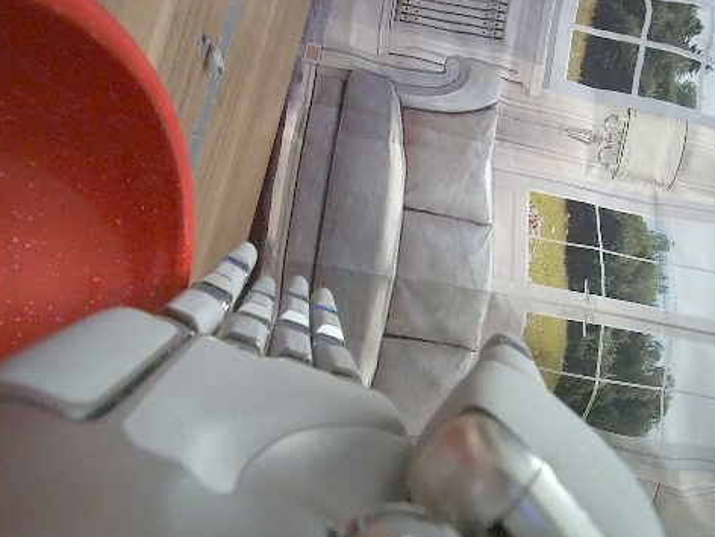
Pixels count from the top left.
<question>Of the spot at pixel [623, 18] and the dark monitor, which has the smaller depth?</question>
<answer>no dark monitor in this image</answer>
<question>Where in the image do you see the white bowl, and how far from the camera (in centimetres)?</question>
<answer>not in this picture</answer>
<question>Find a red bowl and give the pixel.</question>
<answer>[2, 194]</answer>
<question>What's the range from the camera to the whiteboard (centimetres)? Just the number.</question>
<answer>no whiteboard in this image</answer>
